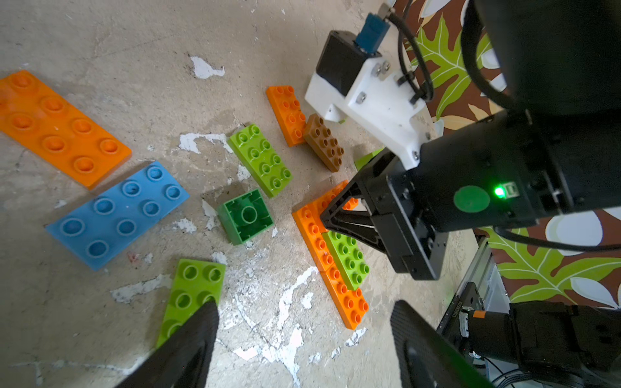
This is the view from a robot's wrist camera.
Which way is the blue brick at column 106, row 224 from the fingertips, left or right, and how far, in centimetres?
left by 11.8 cm
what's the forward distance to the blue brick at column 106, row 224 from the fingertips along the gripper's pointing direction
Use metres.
0.043 m
